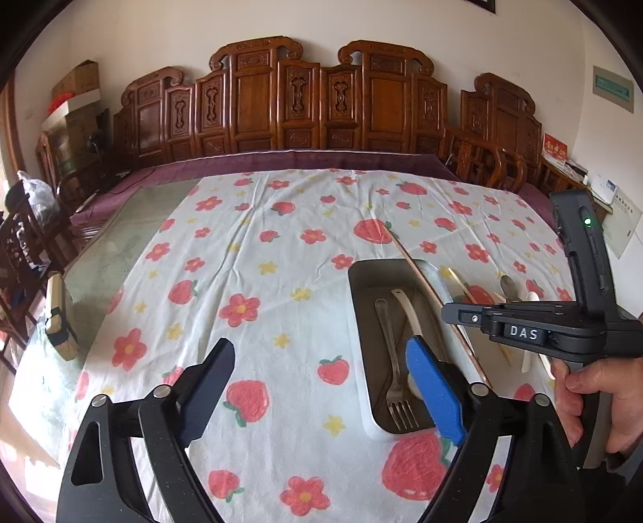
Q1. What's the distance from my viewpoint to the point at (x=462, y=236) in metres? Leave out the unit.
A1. 0.448

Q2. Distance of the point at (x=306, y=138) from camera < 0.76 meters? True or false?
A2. False

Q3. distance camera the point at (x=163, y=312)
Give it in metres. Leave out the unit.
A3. 0.307

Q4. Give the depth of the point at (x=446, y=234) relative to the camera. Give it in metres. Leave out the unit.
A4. 0.449

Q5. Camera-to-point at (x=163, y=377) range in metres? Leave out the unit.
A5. 0.238

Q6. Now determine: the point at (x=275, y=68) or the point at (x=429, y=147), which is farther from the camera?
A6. point at (x=429, y=147)

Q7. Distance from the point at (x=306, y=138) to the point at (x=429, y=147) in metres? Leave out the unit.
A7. 0.674

